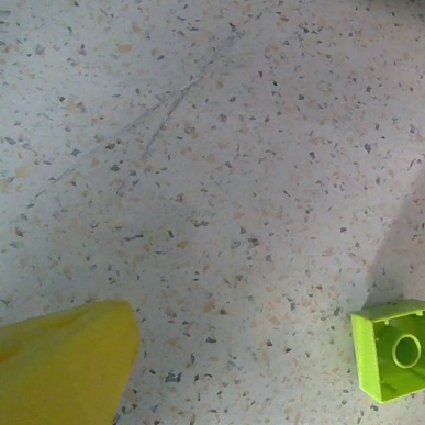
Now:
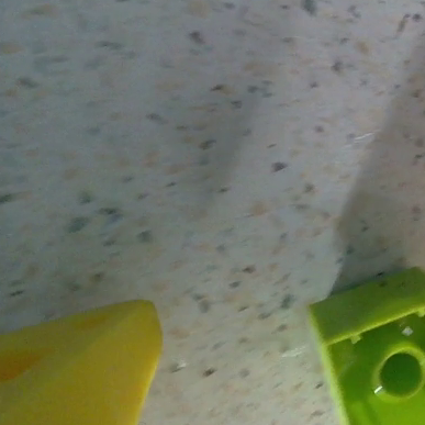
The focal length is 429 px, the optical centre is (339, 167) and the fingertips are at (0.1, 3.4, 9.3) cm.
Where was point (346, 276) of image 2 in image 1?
[371, 301]
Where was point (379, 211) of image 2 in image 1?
[392, 264]
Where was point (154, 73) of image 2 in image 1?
[288, 169]
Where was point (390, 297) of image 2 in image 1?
[401, 306]
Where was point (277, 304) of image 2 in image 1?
[331, 312]
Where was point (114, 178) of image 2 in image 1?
[259, 222]
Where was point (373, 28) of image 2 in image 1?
[397, 163]
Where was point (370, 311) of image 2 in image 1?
[392, 311]
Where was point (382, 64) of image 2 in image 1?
[400, 182]
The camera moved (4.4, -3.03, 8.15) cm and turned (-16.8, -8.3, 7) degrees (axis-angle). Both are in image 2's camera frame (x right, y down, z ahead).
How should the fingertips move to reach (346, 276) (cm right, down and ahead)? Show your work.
In image 1: (371, 301)
Lens distortion: small
Without the rotation = (371, 301) rotated by (16.8, 8.3, -7) degrees = (440, 164)
Disparity in y = 164 - 276 = -112 px
Pixels from centre = 164 - 167 = -3 px
Depth = (focal length * move down - pixels from centre * move ahead) / disparity = (429 * (-3.03) - (-3) * 8.15) / (-112) = (-1299.87 - (-24.45)) / (-112) = -1275.42 / (-112) = 11.4 cm
Right of the camera = (x - centre x) * depth / focal length = (346 - 339) * 11.4 / 429 = 0.2 cm
Down from the camera = (y - centre y) * depth / focal length = (276 - 167) * 11.4 / 429 = 2.9 cm
Offset = (right, down, depth) - fingertips = (0.2, 2.9, 11.4) - (0.1, 3.4, 9.3) = (0.1, -0.5, 2.1) cm
Would closing now pinch that exact spot? no
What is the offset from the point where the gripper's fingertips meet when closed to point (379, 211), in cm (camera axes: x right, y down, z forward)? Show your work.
In image 1: (392, 264)
Lens distortion: small
Without the rotation = (392, 264) rotated by (16.8, 8.3, -7) degrees = (459, 127)
Disparity in y = 127 - 211 = -84 px
Pixels from centre = 127 - 167 = -40 px
Depth = (focal length * move down - pixels from centre * move ahead) / disparity = (429 * (-3.03) - (-40) * 8.15) / (-84) = (-1299.87 - (-326)) / (-84) = -973.87 / (-84) = 11.6 cm
Right of the camera = (x - centre x) * depth / focal length = (379 - 339) * 11.6 / 429 = 1.1 cm
Down from the camera = (y - centre y) * depth / focal length = (211 - 167) * 11.6 / 429 = 1.2 cm
Offset = (right, down, depth) - fingertips = (1.1, 1.2, 11.6) - (0.1, 3.4, 9.3) = (1.0, -2.2, 2.3) cm
Would closing now pinch that exact spot? no
